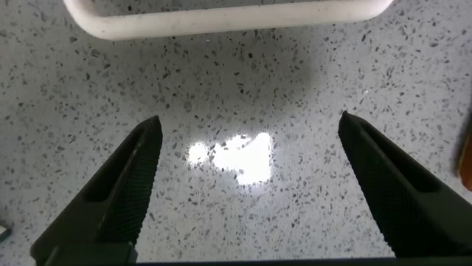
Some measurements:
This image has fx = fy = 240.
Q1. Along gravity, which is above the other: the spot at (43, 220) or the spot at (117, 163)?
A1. the spot at (117, 163)

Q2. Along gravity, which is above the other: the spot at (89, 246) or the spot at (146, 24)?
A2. the spot at (89, 246)

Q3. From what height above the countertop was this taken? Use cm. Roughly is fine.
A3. 16 cm

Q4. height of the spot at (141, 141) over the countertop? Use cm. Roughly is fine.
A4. 7 cm

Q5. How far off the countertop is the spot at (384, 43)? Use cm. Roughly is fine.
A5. 0 cm

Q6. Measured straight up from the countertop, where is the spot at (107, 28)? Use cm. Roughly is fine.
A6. 4 cm

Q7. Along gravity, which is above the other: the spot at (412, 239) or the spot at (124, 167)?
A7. the spot at (412, 239)

